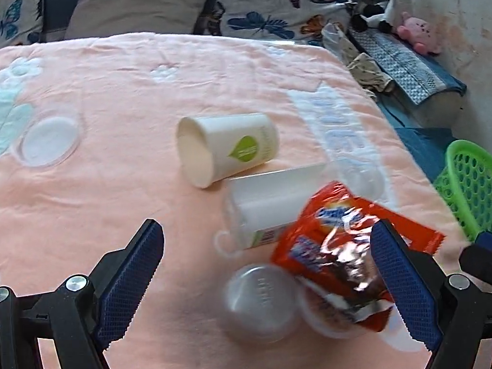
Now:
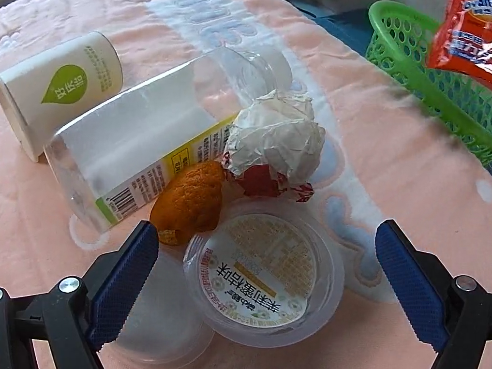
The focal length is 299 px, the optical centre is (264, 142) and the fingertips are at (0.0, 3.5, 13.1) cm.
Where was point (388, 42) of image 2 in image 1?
[454, 178]
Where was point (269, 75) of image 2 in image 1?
[369, 185]
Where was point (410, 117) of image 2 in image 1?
[449, 237]
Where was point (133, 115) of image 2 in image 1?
[276, 184]
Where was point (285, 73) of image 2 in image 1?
[380, 187]
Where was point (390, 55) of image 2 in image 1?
[451, 188]
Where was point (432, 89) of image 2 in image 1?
[471, 222]
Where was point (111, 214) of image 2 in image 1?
[256, 241]
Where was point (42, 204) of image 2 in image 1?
[194, 216]
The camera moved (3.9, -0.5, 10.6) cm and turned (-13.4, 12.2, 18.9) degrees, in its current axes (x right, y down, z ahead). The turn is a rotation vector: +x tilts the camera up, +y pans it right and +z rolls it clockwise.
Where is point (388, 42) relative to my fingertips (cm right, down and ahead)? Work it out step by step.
Same point in image 1: (454, 178)
Lens distortion: too large to triangulate
Depth: about 26.1 cm
Right of the camera: about 12.1 cm
Down from the camera: about -9.8 cm
Offset = (right, down, depth) - fingertips = (12.1, -9.8, 26.1) - (0.0, 3.5, 13.1) = (12.1, -13.3, 13.0) cm
If I closed now, would that point be between the fingertips? no
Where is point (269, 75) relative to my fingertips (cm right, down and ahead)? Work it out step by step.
Same point in image 1: (369, 185)
Lens distortion: too large to triangulate
Depth: about 19.5 cm
Right of the camera = (x - centre x) * depth / focal length = (269 - 264) * 19.5 / 299 = 0.3 cm
Down from the camera = (y - centre y) * depth / focal length = (75 - 142) * 19.5 / 299 = -4.4 cm
Offset = (right, down, depth) - fingertips = (0.3, -4.4, 19.5) - (0.0, 3.5, 13.1) = (0.3, -7.9, 6.4) cm
If I closed now, would that point be between the fingertips? no
